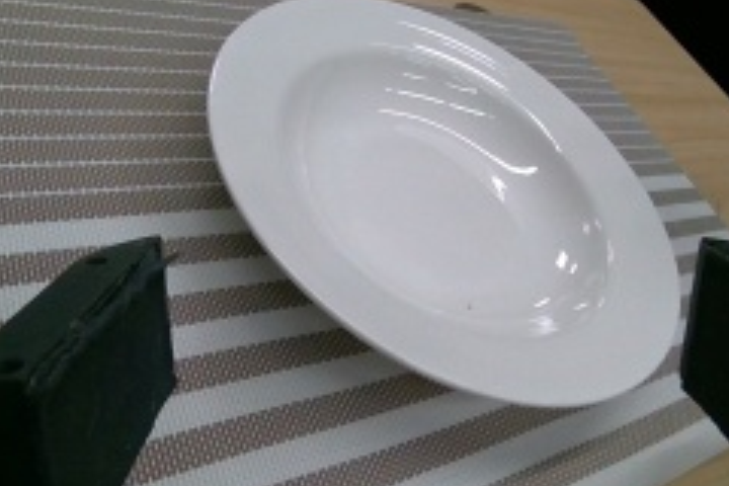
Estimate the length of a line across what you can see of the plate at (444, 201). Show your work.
True size ≈ 19.9 cm
Opposite edges: (256, 15), (630, 388)
Size in pixels = sqrt((630 - 256)^2 + (388 - 15)^2) = 528 px
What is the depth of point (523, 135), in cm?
32.0
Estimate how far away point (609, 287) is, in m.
0.264
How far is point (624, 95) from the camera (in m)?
0.459
